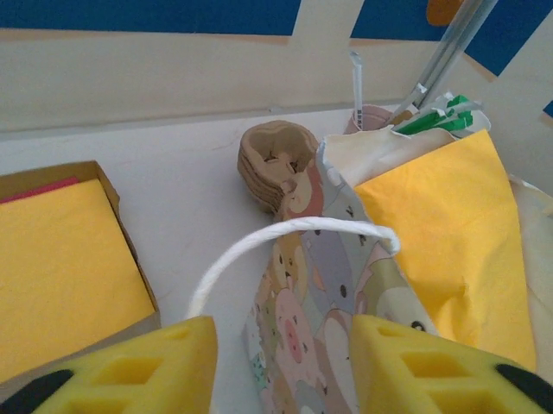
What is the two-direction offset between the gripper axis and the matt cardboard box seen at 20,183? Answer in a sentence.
In gripper coordinates, pointing the fingers straight at the matt cardboard box seen at 20,183 calls for a shift of 28.1 centimeters left and 6.3 centimeters down.

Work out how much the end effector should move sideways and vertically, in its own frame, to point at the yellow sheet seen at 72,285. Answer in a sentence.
The in-plane displacement from the gripper axis to the yellow sheet seen at 72,285 amounts to 20.5 centimeters left and 14.2 centimeters down.

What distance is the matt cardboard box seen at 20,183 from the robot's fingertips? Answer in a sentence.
The matt cardboard box seen at 20,183 lies roughly 39.4 centimeters from the fingertips.

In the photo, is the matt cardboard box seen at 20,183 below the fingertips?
No.

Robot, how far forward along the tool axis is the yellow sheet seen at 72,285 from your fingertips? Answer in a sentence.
The axial distance from the jaws to the yellow sheet seen at 72,285 is 19.5 centimeters.

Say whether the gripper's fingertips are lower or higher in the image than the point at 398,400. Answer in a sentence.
The gripper's fingertips are higher in the image.

